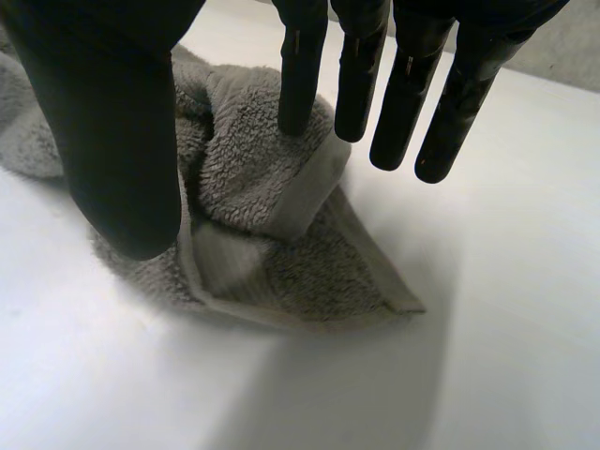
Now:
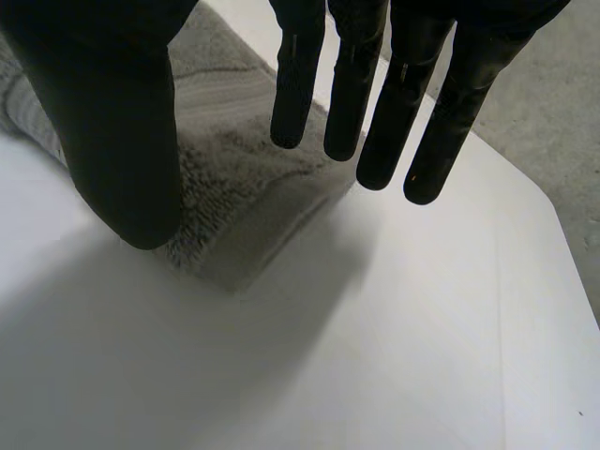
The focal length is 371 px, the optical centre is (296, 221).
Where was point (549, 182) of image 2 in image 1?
out of view
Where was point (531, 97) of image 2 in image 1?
out of view
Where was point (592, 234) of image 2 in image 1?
out of view
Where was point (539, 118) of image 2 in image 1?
out of view
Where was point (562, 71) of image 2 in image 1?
out of view
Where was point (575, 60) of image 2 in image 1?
out of view
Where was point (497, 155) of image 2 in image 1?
out of view
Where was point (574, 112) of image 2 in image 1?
out of view
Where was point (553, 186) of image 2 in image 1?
out of view
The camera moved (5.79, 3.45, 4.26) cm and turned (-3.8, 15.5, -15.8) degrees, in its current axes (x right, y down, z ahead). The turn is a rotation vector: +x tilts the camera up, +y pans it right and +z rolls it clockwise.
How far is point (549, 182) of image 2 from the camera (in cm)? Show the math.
Same point in image 1: out of view, so can't triangulate
Depth by eye ≈ 58.5 cm
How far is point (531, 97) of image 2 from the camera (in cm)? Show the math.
Same point in image 1: out of view, so can't triangulate
Depth by eye ≈ 54.4 cm
